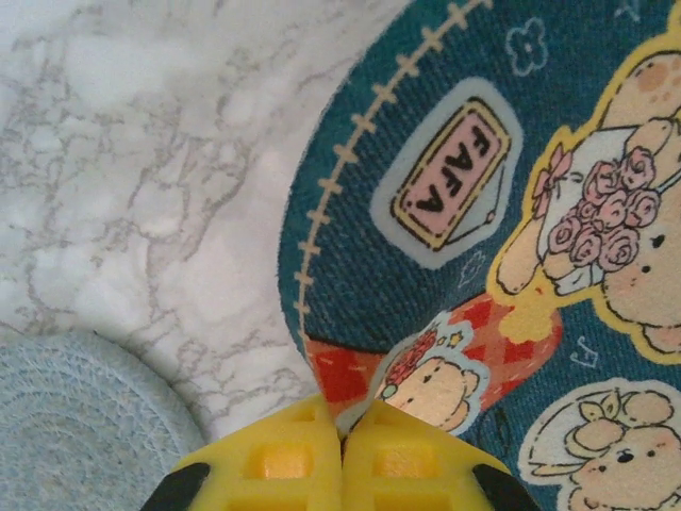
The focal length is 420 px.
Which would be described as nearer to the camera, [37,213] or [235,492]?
[235,492]

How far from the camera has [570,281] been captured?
105 mm

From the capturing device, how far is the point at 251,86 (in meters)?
0.114

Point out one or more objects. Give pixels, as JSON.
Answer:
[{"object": "teddy-bear print coaster", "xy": [447, 160]}]

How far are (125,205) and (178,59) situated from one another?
46mm

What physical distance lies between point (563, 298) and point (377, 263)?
0.223ft

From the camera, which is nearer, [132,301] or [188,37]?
[188,37]

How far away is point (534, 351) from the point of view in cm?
11.2

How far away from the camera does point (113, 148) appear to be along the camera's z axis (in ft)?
0.407

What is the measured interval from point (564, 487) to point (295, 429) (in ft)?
0.321

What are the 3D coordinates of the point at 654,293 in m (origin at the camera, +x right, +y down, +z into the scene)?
(0.080, 0.009, 0.105)

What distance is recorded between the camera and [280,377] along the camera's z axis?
0.440 feet

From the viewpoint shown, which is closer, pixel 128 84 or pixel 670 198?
pixel 670 198

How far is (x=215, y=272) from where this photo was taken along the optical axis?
12.9 centimetres

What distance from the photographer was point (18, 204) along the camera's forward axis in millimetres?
134

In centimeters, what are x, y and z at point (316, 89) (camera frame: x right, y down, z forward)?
(-0.6, -4.5, 11.1)

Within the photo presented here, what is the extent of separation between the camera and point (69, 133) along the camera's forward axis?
0.410ft

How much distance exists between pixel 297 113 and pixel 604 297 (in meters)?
0.094
